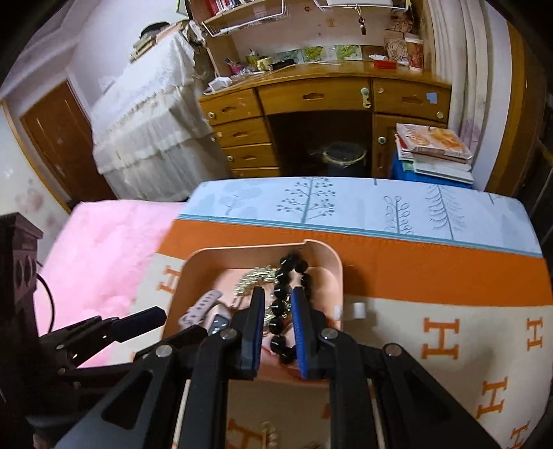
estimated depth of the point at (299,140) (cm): 116.1
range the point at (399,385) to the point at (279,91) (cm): 98.7
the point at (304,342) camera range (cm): 7.6
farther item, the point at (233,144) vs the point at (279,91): point at (233,144)
